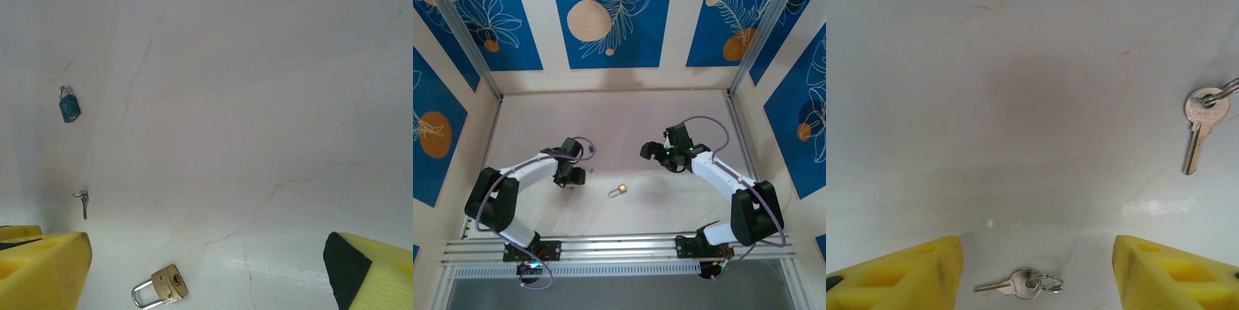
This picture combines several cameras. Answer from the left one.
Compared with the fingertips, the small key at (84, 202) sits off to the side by 0.148 m to the left.
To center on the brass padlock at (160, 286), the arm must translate left.
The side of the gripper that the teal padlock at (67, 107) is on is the left.
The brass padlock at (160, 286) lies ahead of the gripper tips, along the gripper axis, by 0.082 m.
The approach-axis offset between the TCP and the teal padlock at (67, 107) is 0.213 m.
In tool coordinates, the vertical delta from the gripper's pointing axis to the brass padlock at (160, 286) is 0.138 m down.
